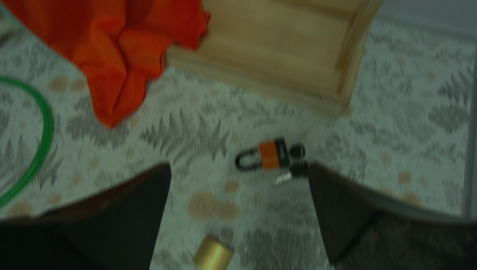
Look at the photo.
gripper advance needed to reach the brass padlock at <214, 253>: 1.0 cm
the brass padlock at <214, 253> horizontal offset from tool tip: left by 3.6 cm
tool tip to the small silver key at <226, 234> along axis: 4.0 cm
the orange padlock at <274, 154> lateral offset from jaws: right by 5.3 cm
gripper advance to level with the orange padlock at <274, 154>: 14.1 cm
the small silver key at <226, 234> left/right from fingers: left by 2.0 cm
